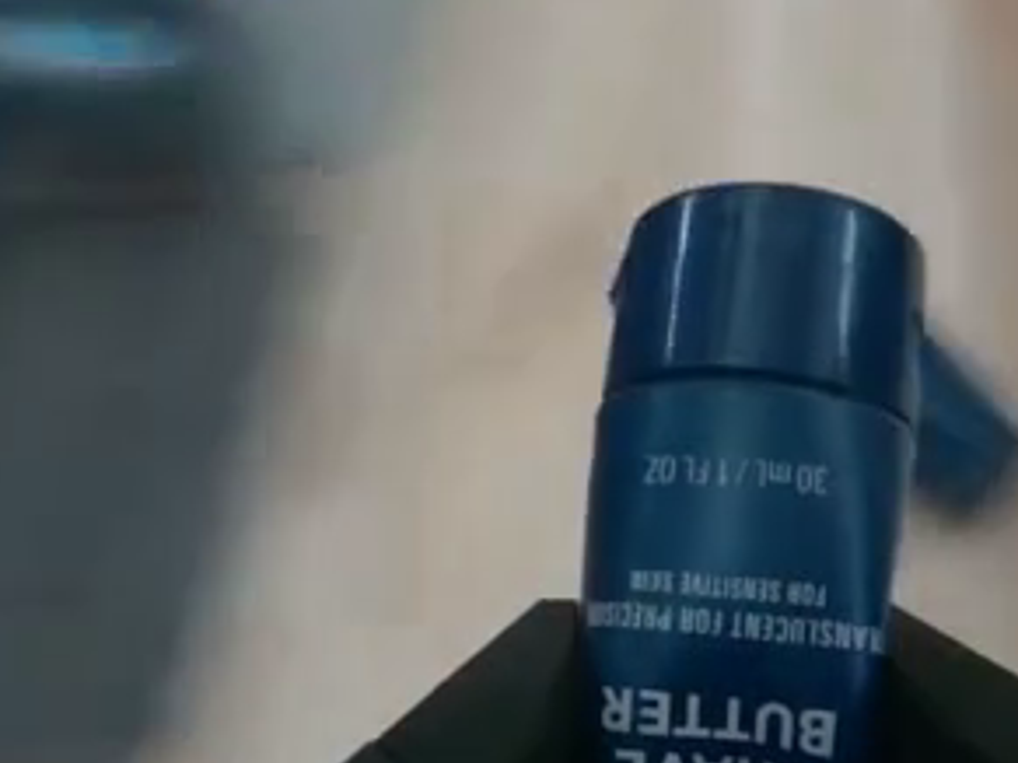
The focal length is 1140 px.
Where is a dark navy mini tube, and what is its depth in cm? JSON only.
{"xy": [760, 397], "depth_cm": 9.1}
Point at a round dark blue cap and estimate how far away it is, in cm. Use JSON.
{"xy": [767, 274], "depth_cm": 9.5}
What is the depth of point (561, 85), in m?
0.353
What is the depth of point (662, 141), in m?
0.337
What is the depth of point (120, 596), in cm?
29.0
